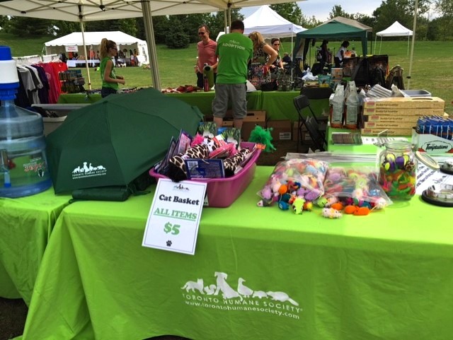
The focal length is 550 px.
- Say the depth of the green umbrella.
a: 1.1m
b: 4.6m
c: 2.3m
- c
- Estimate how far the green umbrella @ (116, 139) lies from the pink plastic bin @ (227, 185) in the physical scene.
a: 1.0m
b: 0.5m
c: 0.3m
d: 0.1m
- b
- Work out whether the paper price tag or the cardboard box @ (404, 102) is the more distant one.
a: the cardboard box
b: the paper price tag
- a
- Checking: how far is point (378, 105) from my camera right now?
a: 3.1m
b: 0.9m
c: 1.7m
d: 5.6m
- a
